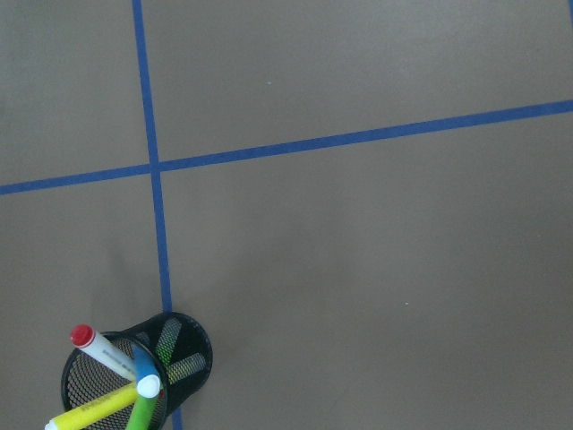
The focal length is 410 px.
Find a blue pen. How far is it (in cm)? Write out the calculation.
Pixel: (148, 380)
Opposite edges: (145, 351), (149, 397)
Size in the image = √((149 - 145)² + (397 - 351)²) = 46 px
Real size ≈ 3.4 cm
Depth = focal length · real size / size in the image = 410 · 3.4 / 46 = 30.3 cm
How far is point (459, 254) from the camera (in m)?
0.282
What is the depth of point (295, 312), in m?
0.327
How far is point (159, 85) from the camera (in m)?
0.426
